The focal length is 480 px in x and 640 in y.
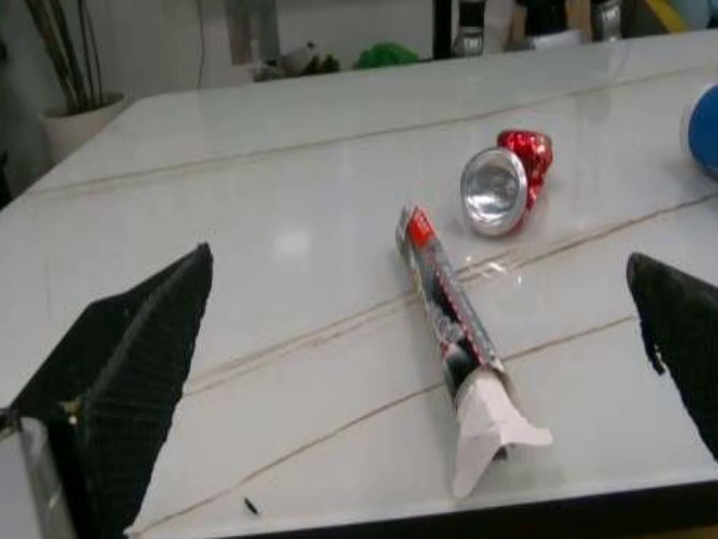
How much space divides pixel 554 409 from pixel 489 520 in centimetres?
6.6

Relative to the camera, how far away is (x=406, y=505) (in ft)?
0.77

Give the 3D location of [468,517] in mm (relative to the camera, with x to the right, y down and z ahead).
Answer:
(53, 91, 234)

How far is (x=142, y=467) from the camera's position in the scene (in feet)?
0.29

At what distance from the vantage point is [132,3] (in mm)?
2349

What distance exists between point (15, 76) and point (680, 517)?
307.2 centimetres

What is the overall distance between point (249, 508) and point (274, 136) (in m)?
0.49

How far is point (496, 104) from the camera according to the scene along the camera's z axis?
0.69 m

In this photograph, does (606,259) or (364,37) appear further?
(364,37)

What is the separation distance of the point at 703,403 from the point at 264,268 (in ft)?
1.15

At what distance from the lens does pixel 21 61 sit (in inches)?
95.90

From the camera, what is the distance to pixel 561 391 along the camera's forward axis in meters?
0.28

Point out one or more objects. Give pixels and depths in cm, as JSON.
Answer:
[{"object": "long black-white-red wrapper", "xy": [453, 325], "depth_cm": 28.3}, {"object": "crushed red-silver can", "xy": [505, 178], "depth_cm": 39.5}]

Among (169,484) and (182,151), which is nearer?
(169,484)

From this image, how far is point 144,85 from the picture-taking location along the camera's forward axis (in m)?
2.46

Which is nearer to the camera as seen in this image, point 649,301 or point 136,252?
point 649,301

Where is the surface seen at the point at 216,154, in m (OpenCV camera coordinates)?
(-0.191, -0.116, 0.641)

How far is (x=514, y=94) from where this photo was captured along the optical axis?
2.336 ft
